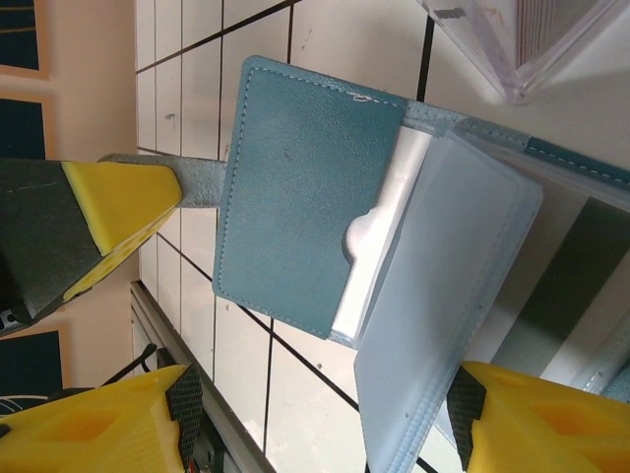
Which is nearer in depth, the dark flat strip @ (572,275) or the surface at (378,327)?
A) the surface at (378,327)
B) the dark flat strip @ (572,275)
B)
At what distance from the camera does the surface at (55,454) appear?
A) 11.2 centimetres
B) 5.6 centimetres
B)
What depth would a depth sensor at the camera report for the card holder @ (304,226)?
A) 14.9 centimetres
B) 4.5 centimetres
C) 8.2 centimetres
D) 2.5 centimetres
A)
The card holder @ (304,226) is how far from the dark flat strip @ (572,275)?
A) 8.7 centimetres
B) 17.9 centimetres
A)
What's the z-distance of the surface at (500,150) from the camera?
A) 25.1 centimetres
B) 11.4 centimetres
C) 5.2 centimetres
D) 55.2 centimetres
B)
